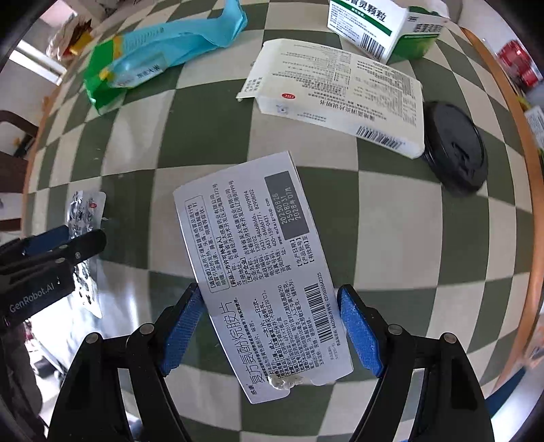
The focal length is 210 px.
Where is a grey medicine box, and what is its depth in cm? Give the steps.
Position in the image: (258, 272)
Endpoints: (203, 298), (326, 261)
Span in the image = √((326 − 203)² + (298 − 261)²) = 128 px
Physical span ≈ 7.6 cm
Depth = focal length × physical span ÷ span in the image = 210 × 7.6 ÷ 128 = 12.5 cm
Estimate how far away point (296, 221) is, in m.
0.118
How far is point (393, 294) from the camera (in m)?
0.133
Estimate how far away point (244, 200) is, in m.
0.118
